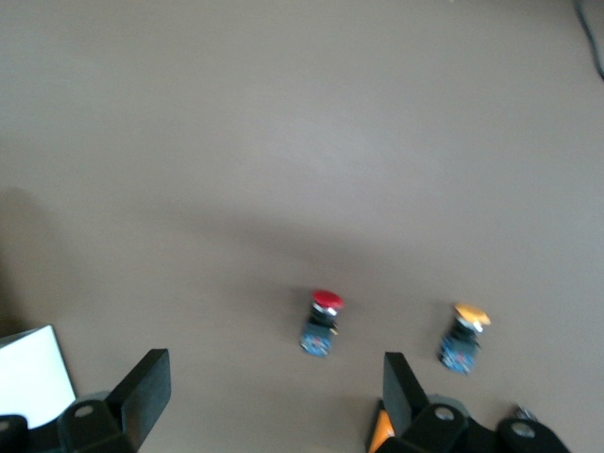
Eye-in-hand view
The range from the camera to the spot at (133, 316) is 497 millimeters.
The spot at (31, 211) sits 485 millimeters from the camera.
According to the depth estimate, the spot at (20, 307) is 502 millimeters from the camera.
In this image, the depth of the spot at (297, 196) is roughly 467 millimeters.
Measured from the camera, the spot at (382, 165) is 457 millimeters away.
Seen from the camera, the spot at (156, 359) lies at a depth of 138 millimeters.
